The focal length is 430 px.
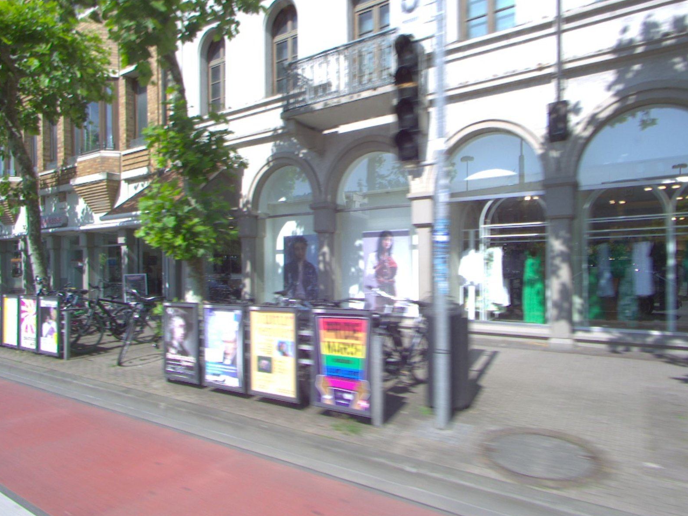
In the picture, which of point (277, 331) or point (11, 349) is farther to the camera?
point (11, 349)

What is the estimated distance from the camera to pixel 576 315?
306 inches

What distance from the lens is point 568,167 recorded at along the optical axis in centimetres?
688

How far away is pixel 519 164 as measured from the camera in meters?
7.93

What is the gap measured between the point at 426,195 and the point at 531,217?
796 centimetres

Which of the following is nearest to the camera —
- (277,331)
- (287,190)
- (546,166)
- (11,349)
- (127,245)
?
(277,331)

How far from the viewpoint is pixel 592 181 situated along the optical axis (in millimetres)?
7960

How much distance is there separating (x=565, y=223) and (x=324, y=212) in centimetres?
498

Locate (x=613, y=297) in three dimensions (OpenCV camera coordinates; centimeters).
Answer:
(473, 66, 725)

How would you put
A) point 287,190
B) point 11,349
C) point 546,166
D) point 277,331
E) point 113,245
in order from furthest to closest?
point 113,245 → point 287,190 → point 11,349 → point 546,166 → point 277,331

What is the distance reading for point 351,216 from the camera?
10582 millimetres

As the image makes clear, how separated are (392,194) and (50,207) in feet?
48.6

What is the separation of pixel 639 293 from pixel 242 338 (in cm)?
664

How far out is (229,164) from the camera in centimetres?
770

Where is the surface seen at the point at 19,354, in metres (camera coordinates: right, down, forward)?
(-5.70, 1.64, 7.82)

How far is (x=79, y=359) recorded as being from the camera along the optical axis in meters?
7.20

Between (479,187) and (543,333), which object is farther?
(479,187)

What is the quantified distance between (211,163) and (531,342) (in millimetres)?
6295

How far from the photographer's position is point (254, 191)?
36.2 ft

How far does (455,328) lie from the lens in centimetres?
402

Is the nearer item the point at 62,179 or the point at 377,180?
the point at 377,180

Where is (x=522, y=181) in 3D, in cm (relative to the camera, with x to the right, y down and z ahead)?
(359, -148, 844)

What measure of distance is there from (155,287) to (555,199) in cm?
1525
